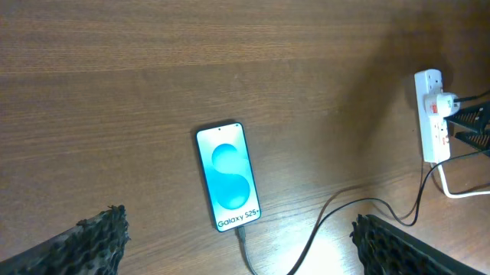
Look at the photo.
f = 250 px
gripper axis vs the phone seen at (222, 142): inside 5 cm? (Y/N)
N.
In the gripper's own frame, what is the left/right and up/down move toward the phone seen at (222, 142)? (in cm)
3.4 cm left, 9.9 cm down.
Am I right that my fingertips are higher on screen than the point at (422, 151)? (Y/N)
N.
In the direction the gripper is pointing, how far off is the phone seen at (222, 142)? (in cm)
26.4 cm.
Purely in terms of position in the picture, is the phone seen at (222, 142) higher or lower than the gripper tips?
Higher.
